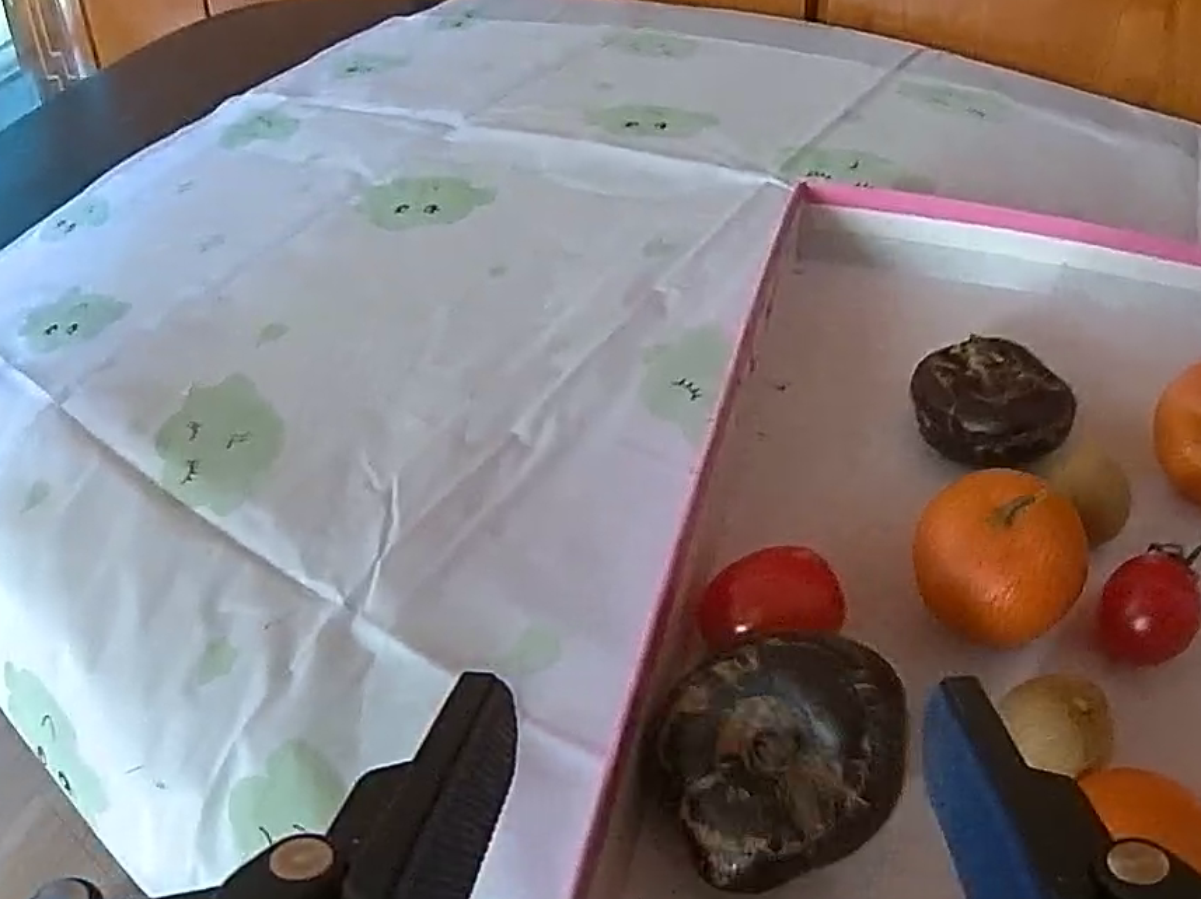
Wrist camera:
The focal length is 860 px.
Query: Quick check: the big dark fruit at (779, 747) wider than 0.03m? Reply YES or NO.
Result: YES
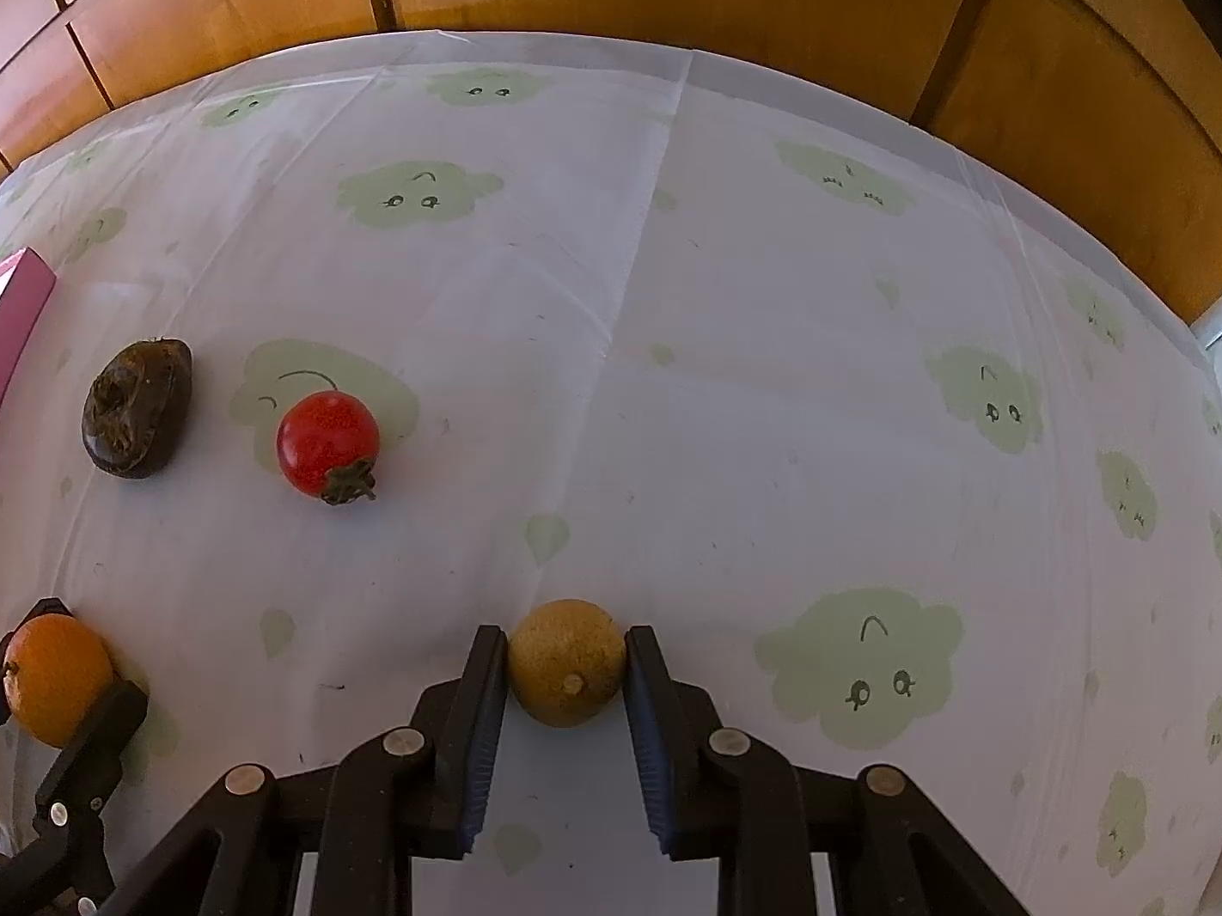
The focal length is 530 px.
Query: Quick check: the small tan round fruit at (565, 647) wider than 0.035m? Reply YES or NO.
Result: NO
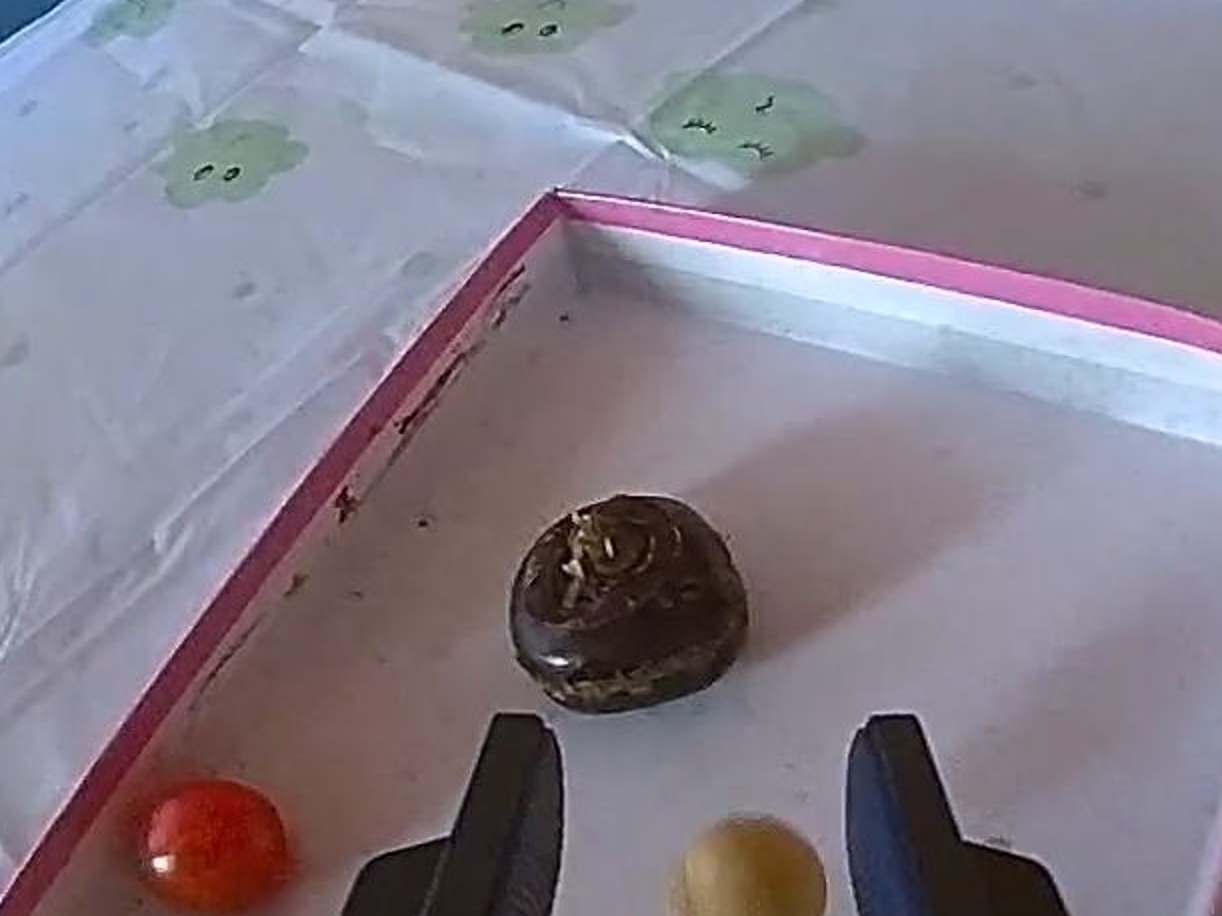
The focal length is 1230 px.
Query: Quick check: the dark brown fruit at (633, 611) wider than 0.07m? Reply YES or NO.
Result: NO
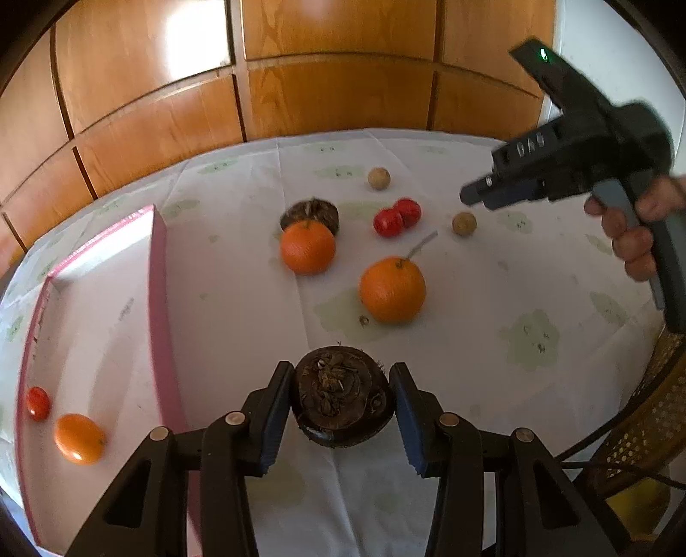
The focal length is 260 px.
Query: Quick check: the small orange at (391, 287) wider than 0.094m? Reply YES or NO.
Result: NO
